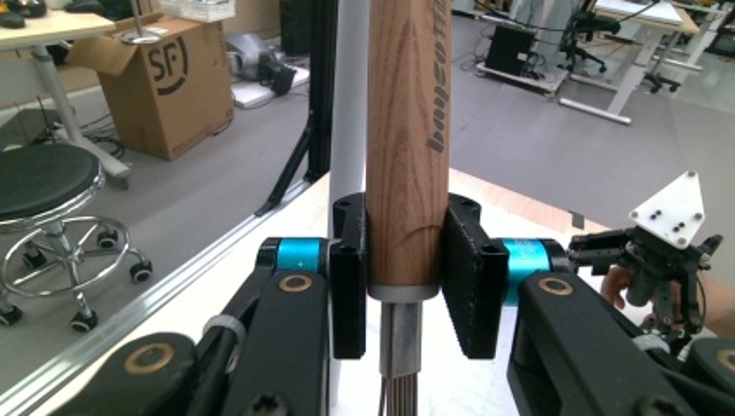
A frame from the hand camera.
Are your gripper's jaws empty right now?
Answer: No
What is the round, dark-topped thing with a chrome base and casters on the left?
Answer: A rolling stool
How far are the spot at (451, 286) and the wooden handle at (408, 137) from each other, in centimeters? No need to be exact.
Answer: 4
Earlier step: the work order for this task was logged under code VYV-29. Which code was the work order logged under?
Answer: VYV-29
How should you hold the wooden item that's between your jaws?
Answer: Grip it firmly and keep it upright
